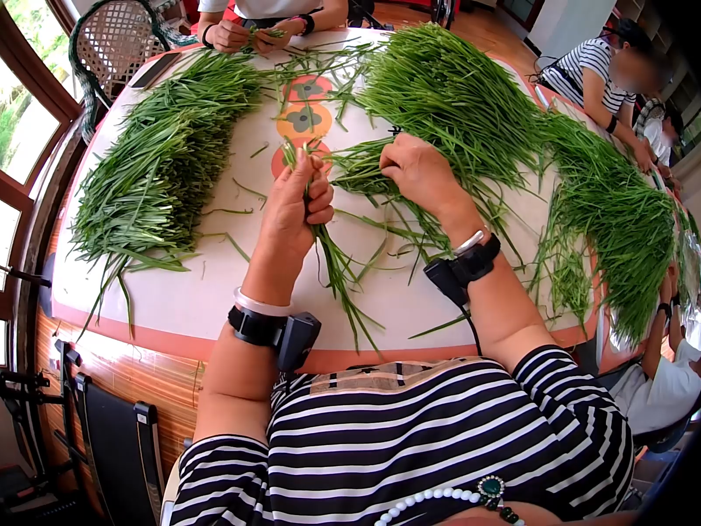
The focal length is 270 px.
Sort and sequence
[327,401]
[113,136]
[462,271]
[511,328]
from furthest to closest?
[113,136]
[462,271]
[511,328]
[327,401]

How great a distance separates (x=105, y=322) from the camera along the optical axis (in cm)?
30.2

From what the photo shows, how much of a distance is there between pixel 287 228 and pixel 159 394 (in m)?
1.172

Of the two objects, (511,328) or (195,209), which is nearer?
(511,328)

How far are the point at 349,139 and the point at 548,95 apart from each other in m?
0.697

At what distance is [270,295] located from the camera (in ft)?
0.907

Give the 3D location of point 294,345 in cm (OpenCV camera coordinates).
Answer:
(-5.8, 8.9, 27.5)

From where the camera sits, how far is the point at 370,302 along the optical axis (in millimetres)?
353

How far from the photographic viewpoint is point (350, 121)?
16.50 inches

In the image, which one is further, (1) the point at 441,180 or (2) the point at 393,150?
(2) the point at 393,150

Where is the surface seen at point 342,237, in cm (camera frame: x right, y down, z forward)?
(-1.1, -3.6, 37.1)

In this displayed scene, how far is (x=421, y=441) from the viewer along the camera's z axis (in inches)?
7.17

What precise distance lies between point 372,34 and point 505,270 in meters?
0.658

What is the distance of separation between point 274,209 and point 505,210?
0.374m

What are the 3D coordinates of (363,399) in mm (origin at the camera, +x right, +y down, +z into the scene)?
(15, 131, 236)

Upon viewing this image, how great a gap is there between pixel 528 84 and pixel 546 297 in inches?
41.79

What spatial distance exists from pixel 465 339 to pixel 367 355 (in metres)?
0.142

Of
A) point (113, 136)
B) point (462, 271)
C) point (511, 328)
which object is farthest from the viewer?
point (113, 136)

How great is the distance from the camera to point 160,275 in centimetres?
33.4

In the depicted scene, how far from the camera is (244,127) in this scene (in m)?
0.403

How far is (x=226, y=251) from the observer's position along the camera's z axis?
1.172ft

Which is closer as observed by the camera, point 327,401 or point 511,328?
point 327,401

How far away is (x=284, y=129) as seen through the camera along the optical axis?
16.00 inches
